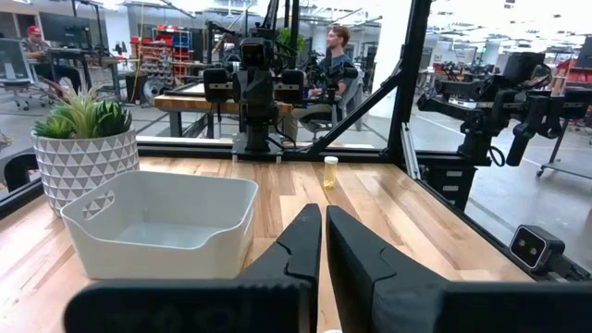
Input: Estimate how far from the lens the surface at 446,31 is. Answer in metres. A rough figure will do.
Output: It's 3.9 m away.
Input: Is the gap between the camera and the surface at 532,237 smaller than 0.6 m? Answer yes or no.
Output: yes
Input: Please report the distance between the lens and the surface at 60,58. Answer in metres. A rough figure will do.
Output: 3.8 m, roughly.
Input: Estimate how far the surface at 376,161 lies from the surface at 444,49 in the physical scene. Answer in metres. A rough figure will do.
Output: Just about 3.9 m.
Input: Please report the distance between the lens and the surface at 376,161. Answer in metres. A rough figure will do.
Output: Roughly 0.8 m from the viewpoint.
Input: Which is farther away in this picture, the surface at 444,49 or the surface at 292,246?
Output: The surface at 444,49 is deeper.
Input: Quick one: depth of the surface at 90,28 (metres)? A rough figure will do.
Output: It's roughly 3.8 m from the lens.
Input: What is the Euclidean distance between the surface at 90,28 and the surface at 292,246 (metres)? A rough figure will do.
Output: It's about 4.9 m.
